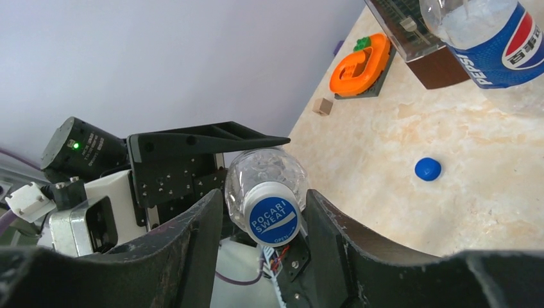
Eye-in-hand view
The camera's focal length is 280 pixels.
Fingertips to the dark blue cap seen at (427,168): how far?

about 29.3 cm

